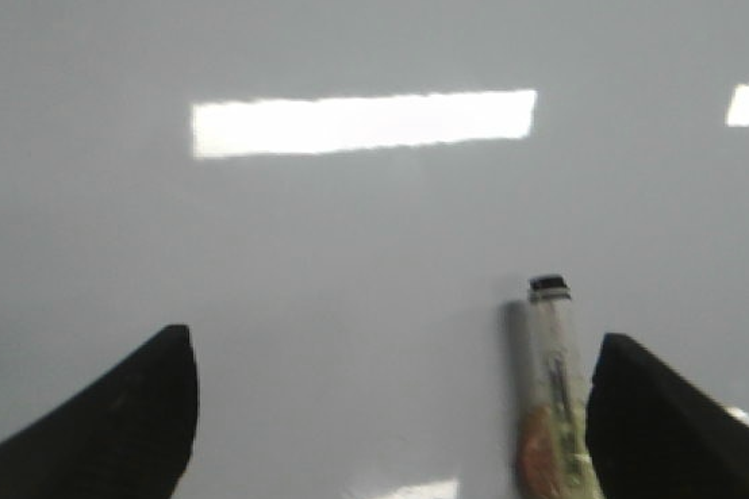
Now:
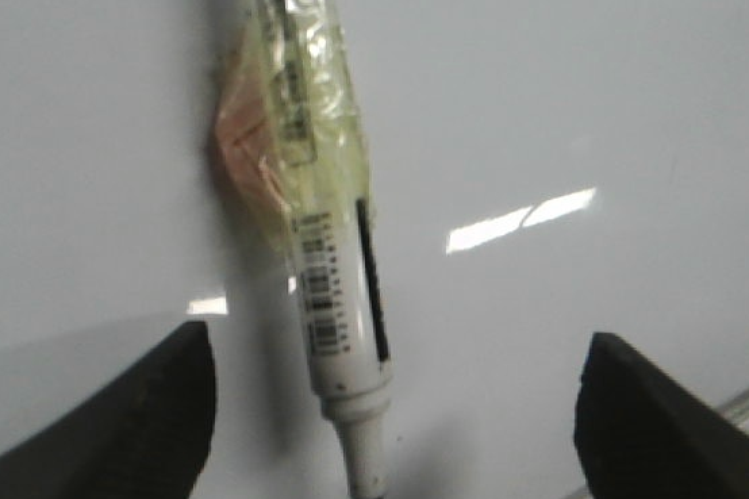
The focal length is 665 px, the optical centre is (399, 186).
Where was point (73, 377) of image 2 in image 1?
out of view
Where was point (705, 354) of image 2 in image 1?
out of view
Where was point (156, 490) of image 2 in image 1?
on the gripper
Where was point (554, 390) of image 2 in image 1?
out of view
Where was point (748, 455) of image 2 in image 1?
on the gripper
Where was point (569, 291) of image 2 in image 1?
out of view
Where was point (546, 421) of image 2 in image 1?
out of view
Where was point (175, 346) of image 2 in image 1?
on the gripper
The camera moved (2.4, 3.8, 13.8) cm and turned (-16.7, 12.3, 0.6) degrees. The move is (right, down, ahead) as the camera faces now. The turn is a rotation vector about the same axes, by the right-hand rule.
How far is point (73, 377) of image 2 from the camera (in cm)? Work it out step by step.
Match in image 1: out of view, so can't triangulate
Estimated depth ≈ 11.9 cm
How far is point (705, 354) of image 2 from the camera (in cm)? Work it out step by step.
Match in image 1: out of view, so can't triangulate
Estimated depth ≈ 20.4 cm
